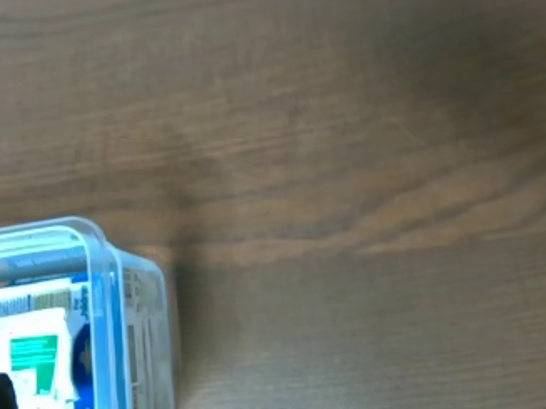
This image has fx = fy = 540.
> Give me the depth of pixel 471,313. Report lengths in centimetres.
31 cm.
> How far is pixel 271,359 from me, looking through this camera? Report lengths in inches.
13 in.
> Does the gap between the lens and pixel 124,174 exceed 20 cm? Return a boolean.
True
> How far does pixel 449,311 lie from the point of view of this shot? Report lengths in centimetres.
31 cm.
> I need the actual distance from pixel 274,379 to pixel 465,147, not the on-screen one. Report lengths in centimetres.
18 cm.
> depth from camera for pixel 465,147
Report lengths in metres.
0.33 m.
